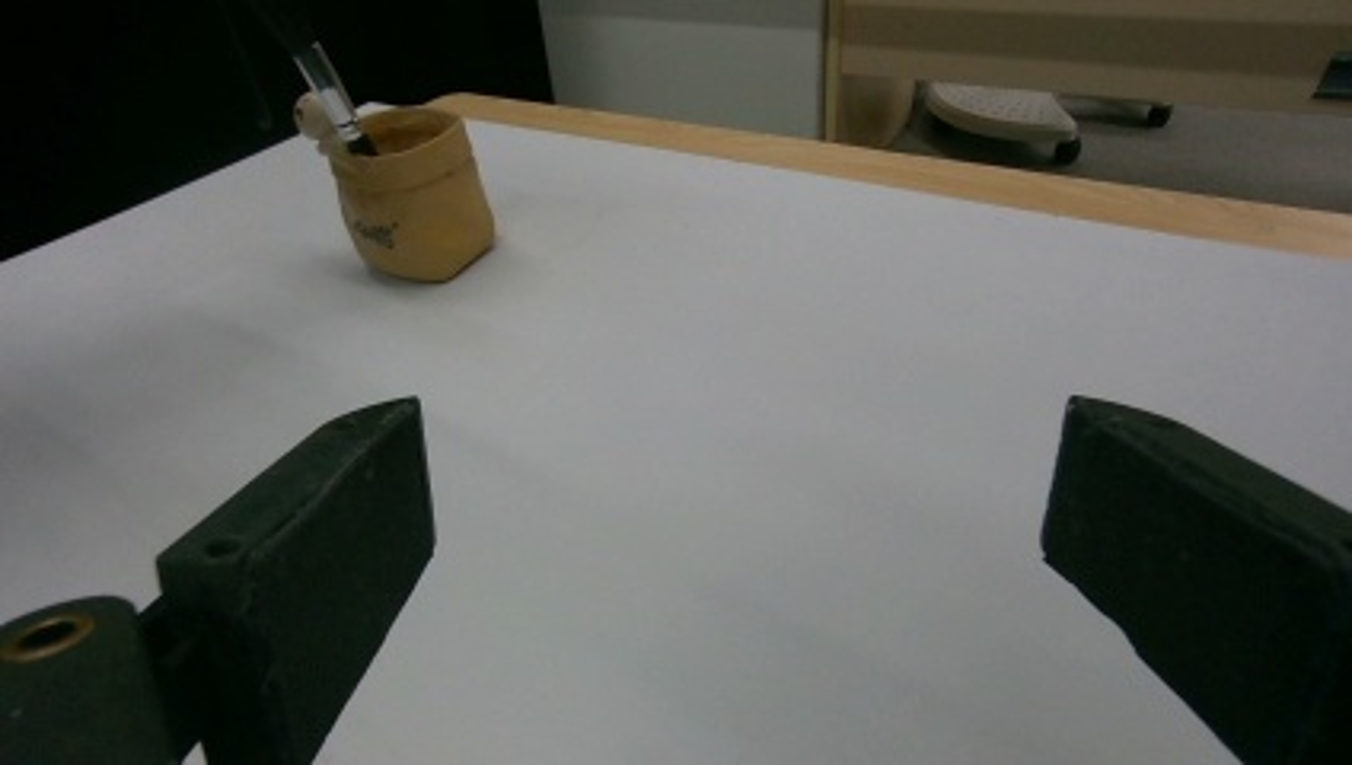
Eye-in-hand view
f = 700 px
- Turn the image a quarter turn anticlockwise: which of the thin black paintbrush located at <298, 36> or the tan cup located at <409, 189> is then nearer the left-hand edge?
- The thin black paintbrush.
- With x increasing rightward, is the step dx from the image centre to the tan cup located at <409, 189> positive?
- No.
